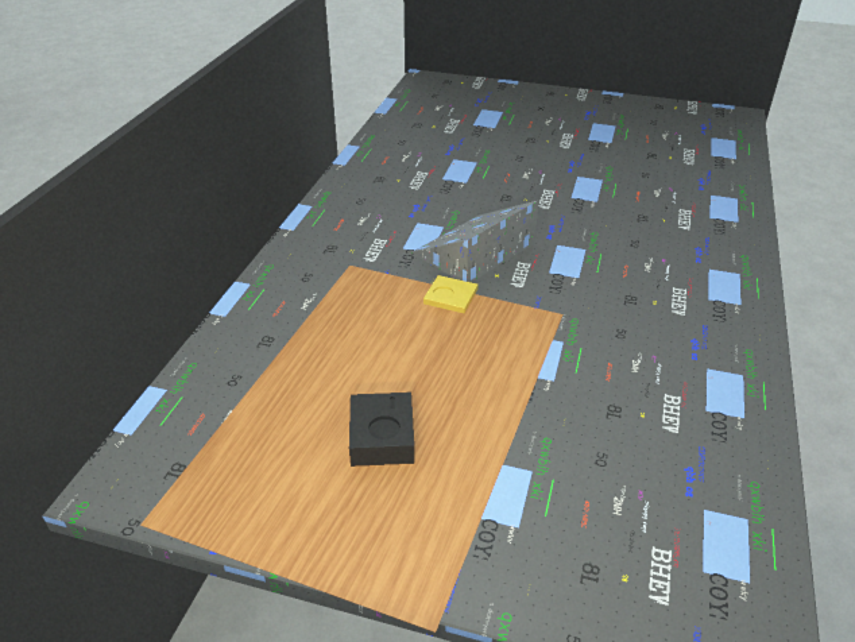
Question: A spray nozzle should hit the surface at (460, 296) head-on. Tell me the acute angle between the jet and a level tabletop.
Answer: 90°

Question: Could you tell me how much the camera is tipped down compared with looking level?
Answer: 39°

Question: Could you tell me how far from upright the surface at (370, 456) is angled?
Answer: 0°

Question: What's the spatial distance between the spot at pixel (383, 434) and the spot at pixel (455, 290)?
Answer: 12 in

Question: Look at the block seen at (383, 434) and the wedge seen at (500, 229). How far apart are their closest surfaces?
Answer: 10 in

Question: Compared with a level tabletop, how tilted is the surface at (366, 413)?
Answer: 1°

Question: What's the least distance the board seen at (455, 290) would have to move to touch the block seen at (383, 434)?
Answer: 8 in

